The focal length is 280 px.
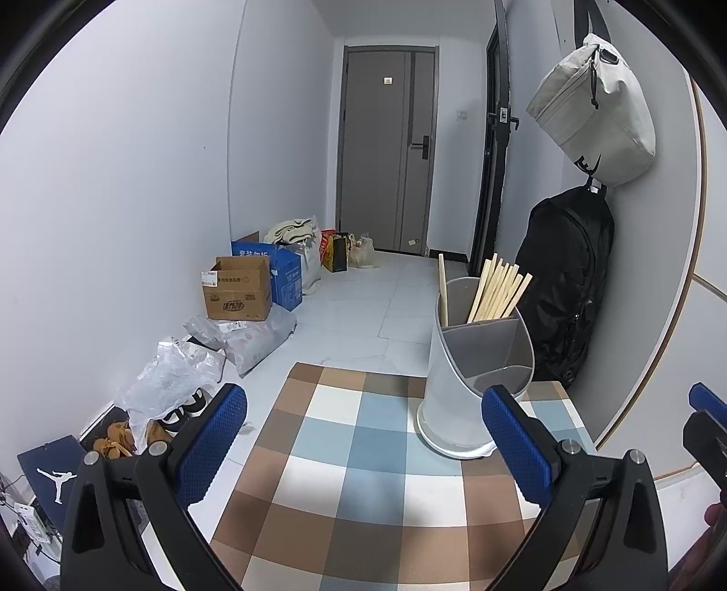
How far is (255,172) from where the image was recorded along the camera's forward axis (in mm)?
1287

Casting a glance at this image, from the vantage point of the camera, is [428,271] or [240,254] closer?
[240,254]

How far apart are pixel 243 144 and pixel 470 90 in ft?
6.31

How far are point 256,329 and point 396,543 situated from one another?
0.97 metres

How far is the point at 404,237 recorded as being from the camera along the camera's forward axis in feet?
8.15

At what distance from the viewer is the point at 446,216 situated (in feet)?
7.51

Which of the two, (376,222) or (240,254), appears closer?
(240,254)

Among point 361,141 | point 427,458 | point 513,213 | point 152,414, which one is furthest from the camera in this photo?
point 361,141

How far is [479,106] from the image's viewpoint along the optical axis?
1755mm

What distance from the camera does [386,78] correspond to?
5.981ft

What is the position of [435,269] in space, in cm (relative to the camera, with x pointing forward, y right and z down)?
(219.3, 58.4, -32.8)

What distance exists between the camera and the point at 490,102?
1.58 meters

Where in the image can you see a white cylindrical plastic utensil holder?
(473, 378)

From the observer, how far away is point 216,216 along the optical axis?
42.11 inches

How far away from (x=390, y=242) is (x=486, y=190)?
996 mm

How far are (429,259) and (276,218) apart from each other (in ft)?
4.51

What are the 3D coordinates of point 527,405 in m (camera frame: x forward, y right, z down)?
(0.344, 0.242, 0.139)

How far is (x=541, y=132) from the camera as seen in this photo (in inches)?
26.88
